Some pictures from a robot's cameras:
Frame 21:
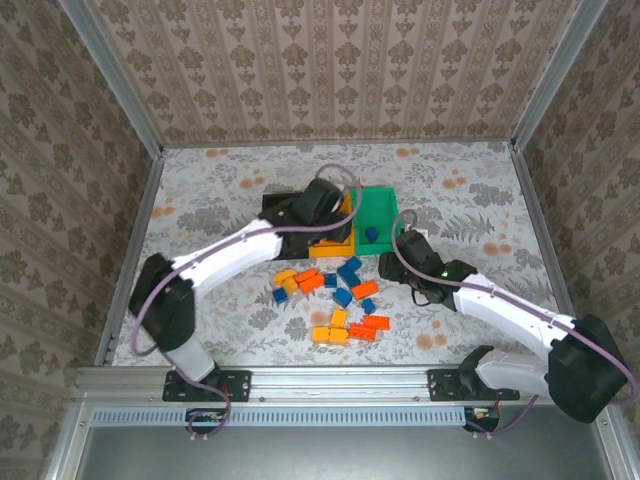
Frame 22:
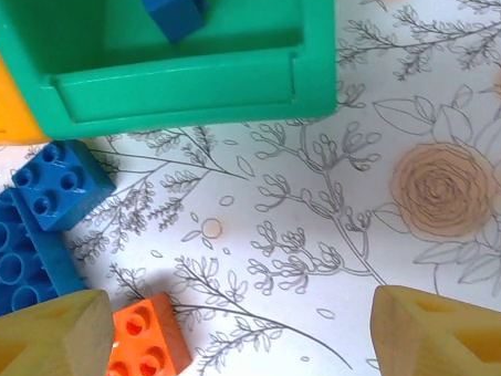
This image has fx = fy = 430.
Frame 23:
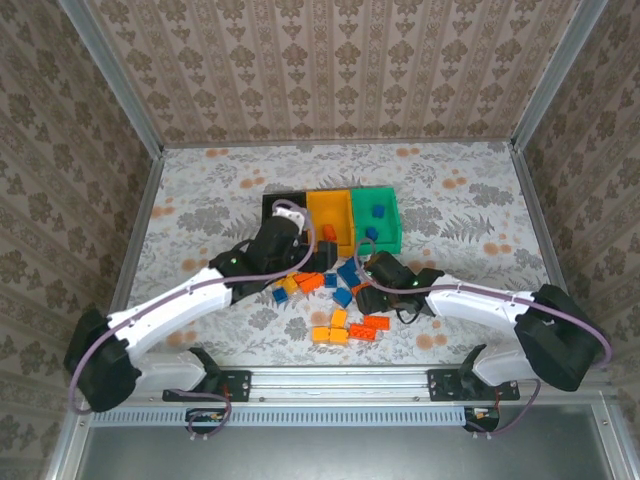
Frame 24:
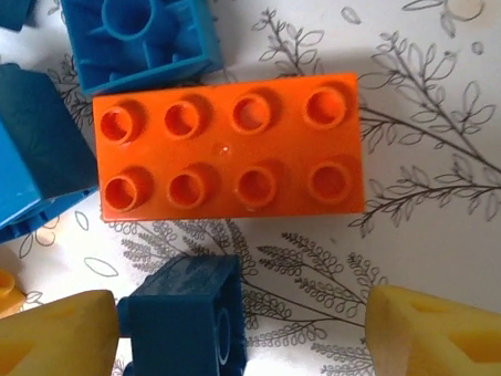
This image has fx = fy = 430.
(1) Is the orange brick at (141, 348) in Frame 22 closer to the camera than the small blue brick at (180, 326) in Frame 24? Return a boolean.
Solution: False
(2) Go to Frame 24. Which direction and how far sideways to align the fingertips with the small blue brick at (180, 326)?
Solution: 1.3 centimetres to the left.
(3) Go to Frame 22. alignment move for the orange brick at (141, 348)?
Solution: 3.8 centimetres to the left / 7.2 centimetres down.
